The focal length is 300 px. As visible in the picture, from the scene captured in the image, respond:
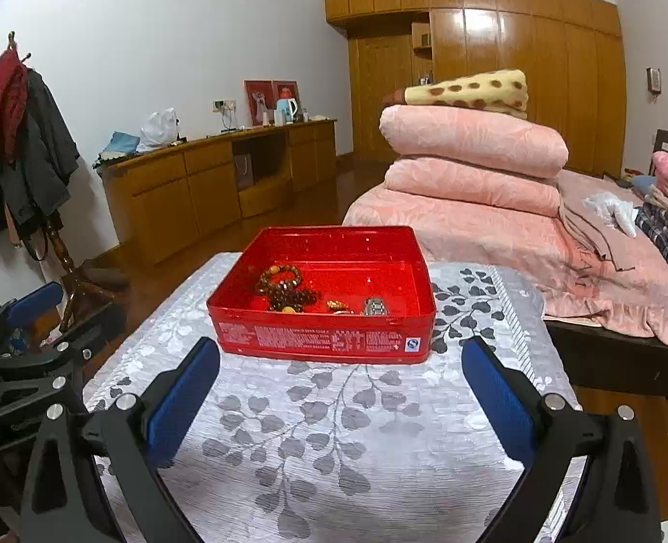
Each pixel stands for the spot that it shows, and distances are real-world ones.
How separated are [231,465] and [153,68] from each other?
7.459ft

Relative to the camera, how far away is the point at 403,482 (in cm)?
19.1

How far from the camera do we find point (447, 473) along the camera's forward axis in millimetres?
190

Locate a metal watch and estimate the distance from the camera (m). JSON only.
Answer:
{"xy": [375, 307], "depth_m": 0.357}

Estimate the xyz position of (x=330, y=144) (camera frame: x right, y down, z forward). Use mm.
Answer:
(-35, -1252, 2749)

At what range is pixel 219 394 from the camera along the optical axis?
27.8 cm

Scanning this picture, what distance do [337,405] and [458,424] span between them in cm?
11.7

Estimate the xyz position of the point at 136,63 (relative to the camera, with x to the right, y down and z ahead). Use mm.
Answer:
(-1335, -1360, 1271)

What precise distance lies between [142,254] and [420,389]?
5.492 ft

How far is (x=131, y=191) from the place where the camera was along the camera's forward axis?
1.234m

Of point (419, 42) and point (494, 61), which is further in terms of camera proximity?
point (419, 42)

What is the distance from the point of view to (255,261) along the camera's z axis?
448 millimetres

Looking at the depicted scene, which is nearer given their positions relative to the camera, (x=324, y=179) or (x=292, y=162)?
(x=292, y=162)

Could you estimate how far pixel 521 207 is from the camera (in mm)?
809

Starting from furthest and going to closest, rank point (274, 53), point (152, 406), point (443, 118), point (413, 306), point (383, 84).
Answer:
1. point (383, 84)
2. point (274, 53)
3. point (443, 118)
4. point (413, 306)
5. point (152, 406)

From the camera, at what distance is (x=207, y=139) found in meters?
1.554

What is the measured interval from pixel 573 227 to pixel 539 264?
0.698 ft

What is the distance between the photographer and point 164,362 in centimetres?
31.4
